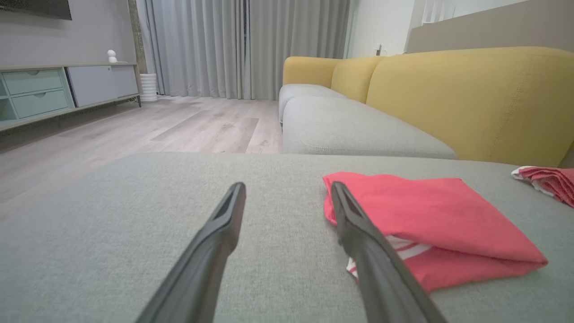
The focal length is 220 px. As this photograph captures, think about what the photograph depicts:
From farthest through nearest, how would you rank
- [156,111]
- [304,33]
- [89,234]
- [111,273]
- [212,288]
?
[304,33] > [156,111] > [89,234] > [111,273] > [212,288]

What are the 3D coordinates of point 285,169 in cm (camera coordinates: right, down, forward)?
(-0.2, -0.2, 39.4)

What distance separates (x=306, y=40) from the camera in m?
3.294

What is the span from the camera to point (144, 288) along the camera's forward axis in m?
0.185

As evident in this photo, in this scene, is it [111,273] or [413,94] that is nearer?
[111,273]

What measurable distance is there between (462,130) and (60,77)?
98.94 inches

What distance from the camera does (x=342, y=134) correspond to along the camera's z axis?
0.717 m

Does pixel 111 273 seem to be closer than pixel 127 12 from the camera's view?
Yes

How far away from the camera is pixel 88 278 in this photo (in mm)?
189

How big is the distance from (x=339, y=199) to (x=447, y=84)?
1003 mm

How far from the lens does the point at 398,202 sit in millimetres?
239

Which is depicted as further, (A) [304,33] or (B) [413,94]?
(A) [304,33]

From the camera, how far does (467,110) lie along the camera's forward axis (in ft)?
2.382

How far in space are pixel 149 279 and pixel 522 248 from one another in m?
0.360

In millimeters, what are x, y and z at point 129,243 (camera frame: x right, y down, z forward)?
(-166, 77, 225)

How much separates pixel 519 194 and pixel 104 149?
75.21 inches

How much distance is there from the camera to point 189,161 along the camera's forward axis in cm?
42.3

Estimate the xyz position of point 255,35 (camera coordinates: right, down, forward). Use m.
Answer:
(-0.473, -2.032, 3.243)

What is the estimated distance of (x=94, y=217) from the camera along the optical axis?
0.262 meters

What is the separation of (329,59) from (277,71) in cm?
107.4

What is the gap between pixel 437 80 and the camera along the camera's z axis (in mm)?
885

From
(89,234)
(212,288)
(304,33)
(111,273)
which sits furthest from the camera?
(304,33)

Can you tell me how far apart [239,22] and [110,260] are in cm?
375.4
